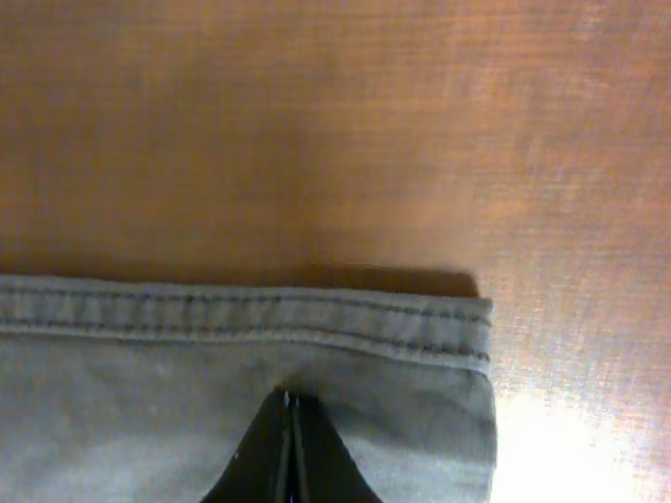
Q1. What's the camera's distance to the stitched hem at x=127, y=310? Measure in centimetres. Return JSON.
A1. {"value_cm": 9.9}

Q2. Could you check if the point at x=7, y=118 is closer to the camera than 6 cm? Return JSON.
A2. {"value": false}

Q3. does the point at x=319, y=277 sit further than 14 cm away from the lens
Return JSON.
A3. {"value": false}

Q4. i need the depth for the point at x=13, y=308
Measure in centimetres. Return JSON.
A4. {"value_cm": 9.8}

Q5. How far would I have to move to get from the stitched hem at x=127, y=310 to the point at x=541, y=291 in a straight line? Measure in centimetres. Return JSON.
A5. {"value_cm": 8.9}

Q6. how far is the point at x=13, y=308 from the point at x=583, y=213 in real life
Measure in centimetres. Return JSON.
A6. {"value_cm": 12.5}

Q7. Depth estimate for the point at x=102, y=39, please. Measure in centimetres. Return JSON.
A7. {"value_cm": 9.1}

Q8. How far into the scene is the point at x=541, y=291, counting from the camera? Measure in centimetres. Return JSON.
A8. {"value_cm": 9.6}

